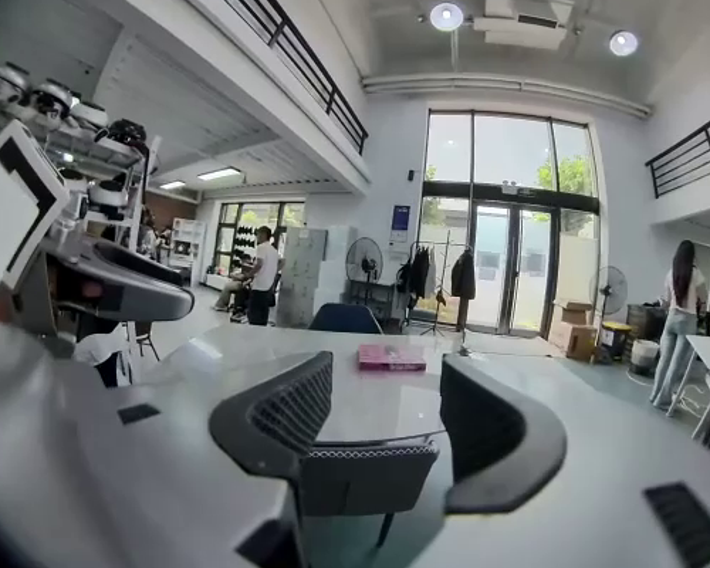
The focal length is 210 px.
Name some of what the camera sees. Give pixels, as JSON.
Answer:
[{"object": "chair", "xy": [340, 474]}]

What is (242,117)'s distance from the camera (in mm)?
2056

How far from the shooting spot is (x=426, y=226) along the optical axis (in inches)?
143.57

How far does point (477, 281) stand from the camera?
3.45 metres

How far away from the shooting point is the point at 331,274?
12.288 ft

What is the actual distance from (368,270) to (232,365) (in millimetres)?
2605

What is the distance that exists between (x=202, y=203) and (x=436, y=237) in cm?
670.5

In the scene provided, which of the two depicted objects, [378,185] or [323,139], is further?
[378,185]

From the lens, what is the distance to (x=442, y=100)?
3142 mm

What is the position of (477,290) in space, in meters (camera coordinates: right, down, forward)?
(2.183, 0.164, 3.464)

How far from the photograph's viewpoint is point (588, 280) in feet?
8.32

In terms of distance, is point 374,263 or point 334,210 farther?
point 334,210

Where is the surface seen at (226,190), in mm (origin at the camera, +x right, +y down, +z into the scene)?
(-3601, -2408, 5213)

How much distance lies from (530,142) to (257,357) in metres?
5.11

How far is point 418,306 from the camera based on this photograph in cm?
375.6

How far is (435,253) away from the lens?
3.58 m

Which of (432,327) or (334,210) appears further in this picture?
(334,210)

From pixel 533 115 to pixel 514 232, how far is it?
2623 millimetres
